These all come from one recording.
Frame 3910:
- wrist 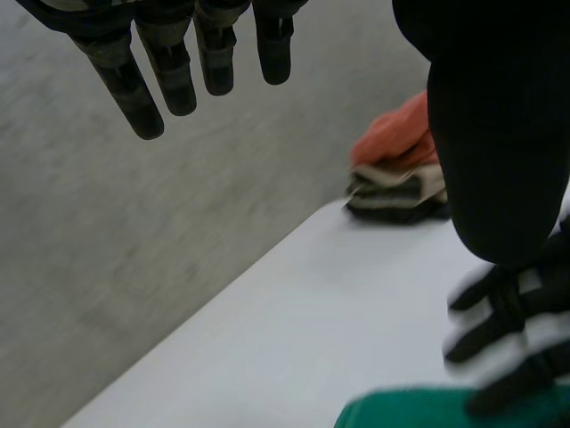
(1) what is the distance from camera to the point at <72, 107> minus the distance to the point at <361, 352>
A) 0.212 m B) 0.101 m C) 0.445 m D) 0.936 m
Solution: A
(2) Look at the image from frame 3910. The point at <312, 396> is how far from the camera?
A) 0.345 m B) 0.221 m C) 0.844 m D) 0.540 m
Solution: A
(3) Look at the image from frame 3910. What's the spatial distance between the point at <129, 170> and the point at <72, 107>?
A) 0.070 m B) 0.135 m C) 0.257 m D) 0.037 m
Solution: B
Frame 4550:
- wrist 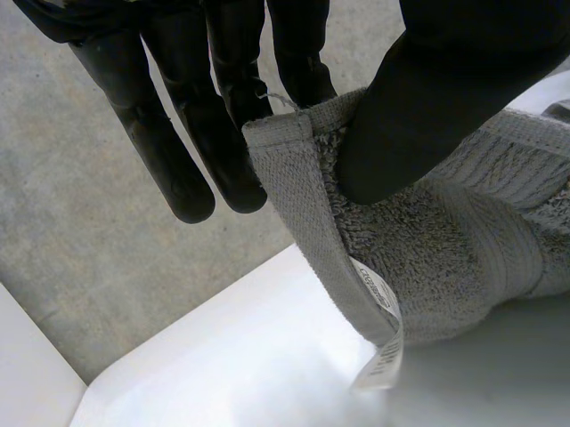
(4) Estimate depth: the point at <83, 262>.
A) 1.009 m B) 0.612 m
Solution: B
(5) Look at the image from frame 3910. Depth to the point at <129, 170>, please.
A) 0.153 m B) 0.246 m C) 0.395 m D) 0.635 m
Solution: D
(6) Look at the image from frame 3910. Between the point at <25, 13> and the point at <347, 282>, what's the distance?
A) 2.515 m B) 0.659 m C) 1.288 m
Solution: B
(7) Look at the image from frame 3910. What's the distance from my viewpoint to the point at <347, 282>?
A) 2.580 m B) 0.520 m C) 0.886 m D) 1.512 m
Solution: B
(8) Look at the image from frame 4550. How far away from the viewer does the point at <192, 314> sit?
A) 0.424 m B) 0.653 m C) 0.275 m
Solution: B
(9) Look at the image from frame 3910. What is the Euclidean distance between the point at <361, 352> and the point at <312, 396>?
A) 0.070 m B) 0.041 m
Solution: A
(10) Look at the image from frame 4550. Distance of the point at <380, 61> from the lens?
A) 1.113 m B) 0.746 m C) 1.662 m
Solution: B
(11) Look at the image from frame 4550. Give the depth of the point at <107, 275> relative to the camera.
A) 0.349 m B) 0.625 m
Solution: B
